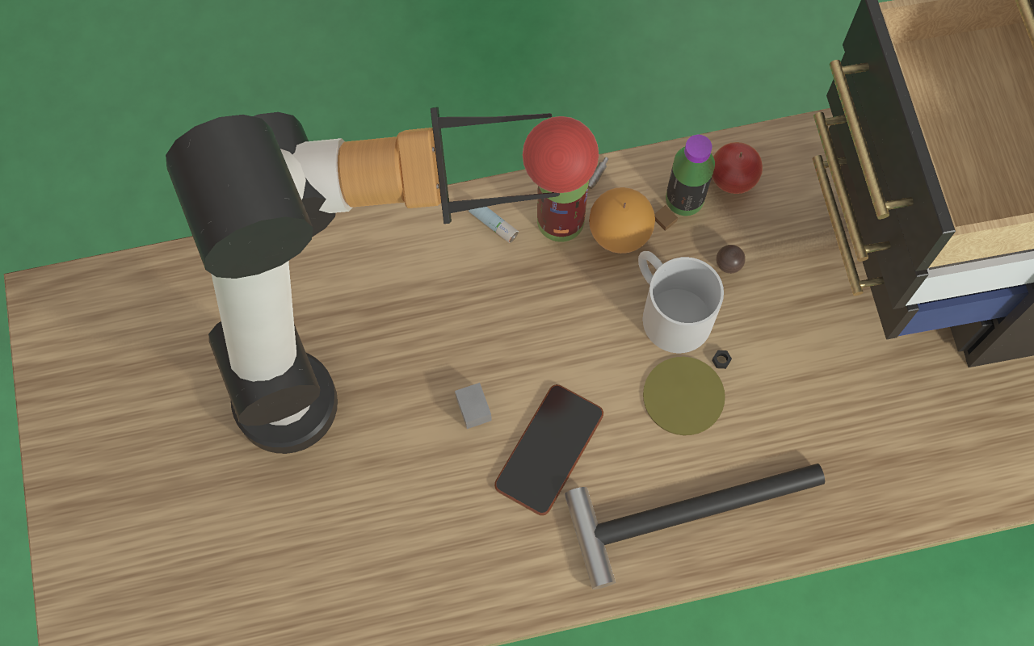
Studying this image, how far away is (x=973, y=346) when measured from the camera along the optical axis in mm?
1537

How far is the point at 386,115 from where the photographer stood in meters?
2.53

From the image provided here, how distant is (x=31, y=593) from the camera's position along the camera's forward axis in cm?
221.4

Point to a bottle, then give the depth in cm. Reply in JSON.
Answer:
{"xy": [691, 176], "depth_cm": 152.2}

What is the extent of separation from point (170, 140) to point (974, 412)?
1.61 meters

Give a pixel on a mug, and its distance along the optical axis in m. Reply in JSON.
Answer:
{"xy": [680, 301], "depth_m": 1.571}

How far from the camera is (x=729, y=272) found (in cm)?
157.1

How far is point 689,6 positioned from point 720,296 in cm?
129.0

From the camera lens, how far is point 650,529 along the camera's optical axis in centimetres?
145.9

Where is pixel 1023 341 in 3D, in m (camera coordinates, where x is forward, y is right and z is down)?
(1.485, 0.572, 0.021)

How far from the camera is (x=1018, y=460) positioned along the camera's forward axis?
1.51 meters

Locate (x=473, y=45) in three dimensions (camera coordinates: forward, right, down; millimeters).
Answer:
(2584, -85, -545)

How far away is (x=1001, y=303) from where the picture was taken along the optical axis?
1396mm

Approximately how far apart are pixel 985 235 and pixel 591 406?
1.655 feet

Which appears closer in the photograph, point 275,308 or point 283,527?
point 275,308

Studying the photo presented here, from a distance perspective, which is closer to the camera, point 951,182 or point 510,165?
point 951,182

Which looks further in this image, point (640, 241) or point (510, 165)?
point (510, 165)

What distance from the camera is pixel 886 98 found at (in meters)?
1.24

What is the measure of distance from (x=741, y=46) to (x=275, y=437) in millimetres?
1473
